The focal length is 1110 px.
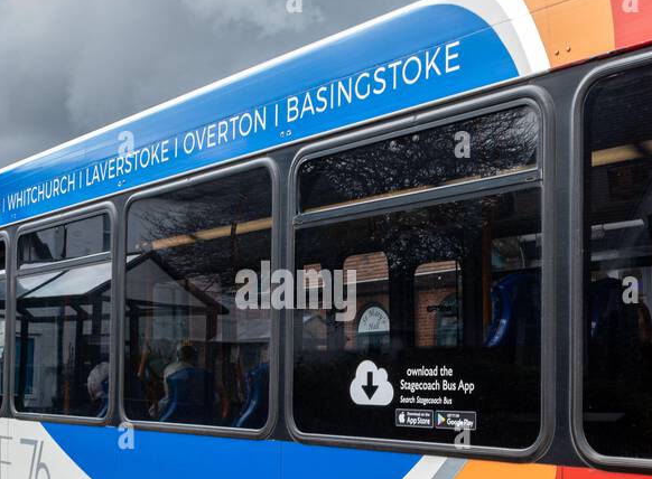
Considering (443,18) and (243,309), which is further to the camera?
(243,309)

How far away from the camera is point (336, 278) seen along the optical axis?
459cm

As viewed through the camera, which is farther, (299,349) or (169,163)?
(169,163)

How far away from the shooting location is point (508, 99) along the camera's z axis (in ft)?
12.9

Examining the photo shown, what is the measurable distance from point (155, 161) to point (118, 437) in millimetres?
1506

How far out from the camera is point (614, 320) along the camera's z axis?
136 inches

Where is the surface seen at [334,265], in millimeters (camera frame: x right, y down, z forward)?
(34, 111, 4614)

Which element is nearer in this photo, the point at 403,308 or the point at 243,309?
the point at 403,308

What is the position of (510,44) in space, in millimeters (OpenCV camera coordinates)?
(641, -676, 3958)

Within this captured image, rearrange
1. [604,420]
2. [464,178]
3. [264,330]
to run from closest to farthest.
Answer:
[604,420] < [464,178] < [264,330]

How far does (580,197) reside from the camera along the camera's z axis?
359 centimetres

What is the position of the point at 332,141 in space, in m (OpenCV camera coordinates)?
(0.02, -0.41, 4.73)

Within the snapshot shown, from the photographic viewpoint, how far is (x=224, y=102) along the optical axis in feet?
18.0

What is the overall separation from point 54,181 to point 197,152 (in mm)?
1725

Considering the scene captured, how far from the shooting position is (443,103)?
420 cm

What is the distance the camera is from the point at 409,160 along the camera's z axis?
4.31m

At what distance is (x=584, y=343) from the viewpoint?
352 cm

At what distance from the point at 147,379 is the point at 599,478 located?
3005mm

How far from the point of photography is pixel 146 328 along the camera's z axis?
19.1ft

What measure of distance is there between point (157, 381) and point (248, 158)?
1.33m

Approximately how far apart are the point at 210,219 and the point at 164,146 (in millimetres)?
692

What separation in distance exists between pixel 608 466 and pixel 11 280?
4.97 meters

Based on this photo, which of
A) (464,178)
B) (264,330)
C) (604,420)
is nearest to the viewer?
(604,420)
